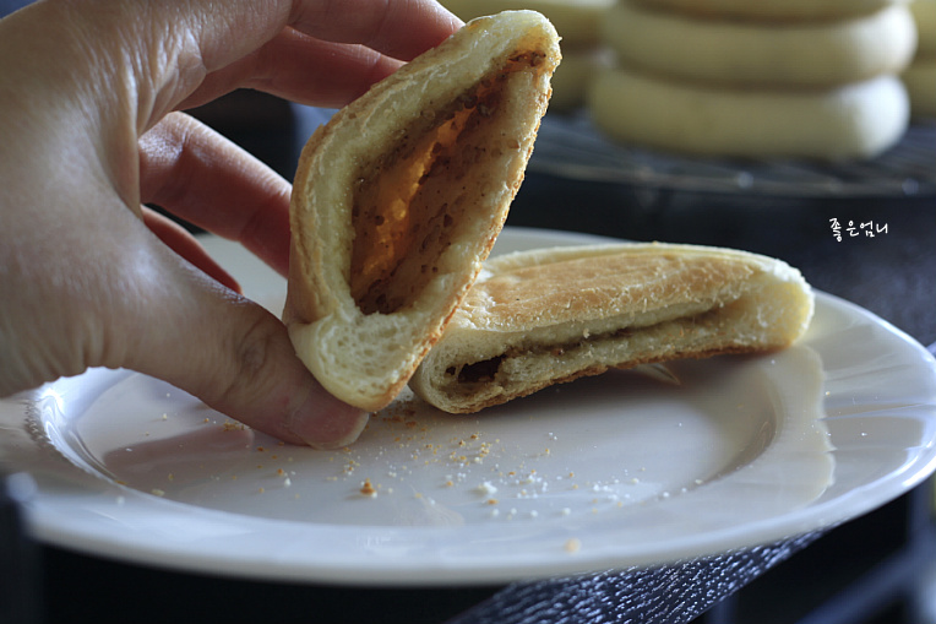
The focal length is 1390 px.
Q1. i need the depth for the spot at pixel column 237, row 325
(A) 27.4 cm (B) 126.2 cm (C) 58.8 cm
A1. A

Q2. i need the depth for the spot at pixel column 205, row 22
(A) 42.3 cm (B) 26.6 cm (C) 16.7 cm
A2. B

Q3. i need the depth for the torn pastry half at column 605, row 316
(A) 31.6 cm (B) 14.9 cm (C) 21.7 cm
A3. A

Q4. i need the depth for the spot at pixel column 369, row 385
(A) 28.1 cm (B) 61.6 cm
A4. A

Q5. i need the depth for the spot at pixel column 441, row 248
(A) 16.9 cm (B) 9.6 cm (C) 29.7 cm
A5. C

